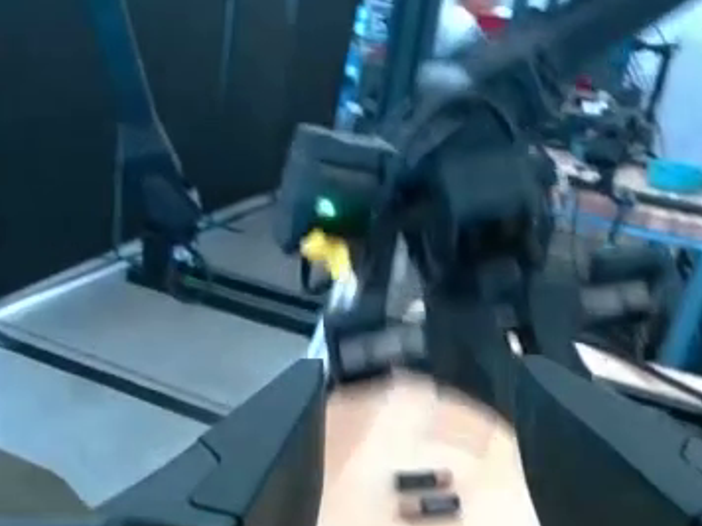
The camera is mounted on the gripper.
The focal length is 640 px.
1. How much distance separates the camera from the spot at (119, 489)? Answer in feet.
5.0
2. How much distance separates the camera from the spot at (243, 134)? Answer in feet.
11.7
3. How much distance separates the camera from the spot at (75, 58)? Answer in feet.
7.6
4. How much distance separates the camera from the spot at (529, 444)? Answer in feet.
0.3
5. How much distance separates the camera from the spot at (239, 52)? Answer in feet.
10.9
